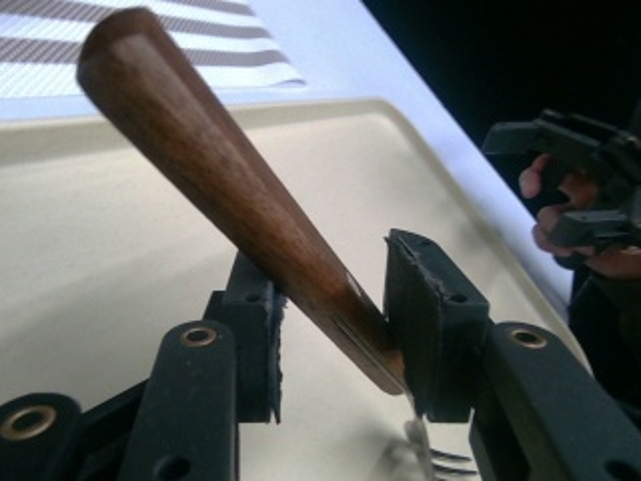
Check if the brown wooden handle @ [203, 171] is closer to camera than the surface at [367, 425]. (yes/no) -> yes
What's the camera depth reading for the surface at [465, 351]? Report lengths in cm. -> 7.6
Estimate the camera's range to the surface at [33, 31]. Report lengths in cm. -> 15.3
which is deeper the surface at [127, 167] or the surface at [115, 369] -> surface at [127, 167]
